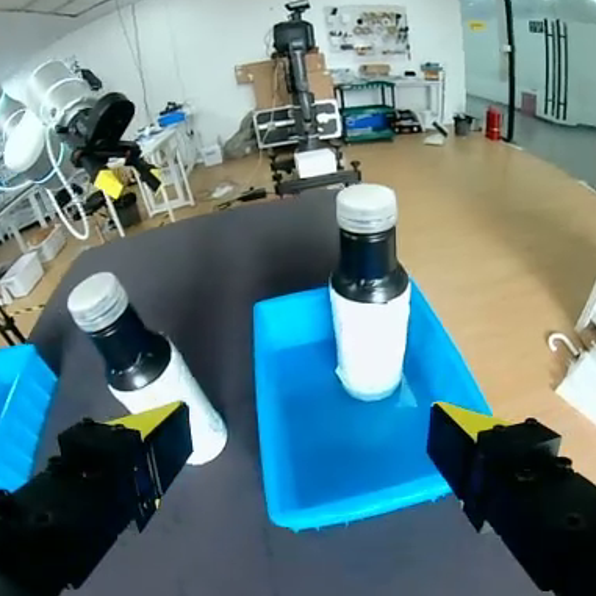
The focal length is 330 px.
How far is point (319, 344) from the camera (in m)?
0.37
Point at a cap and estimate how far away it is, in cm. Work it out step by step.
Location: (365, 207)
Edge pixels: (337, 208), (396, 208)
Apparent span = 396 − 337 = 59 px
Real span ≈ 3.8 cm
Distance from the camera = focal length × real span / apparent span = 330 × 3.8 / 59 = 21.3 cm
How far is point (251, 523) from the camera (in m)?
0.23
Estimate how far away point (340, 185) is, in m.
2.46
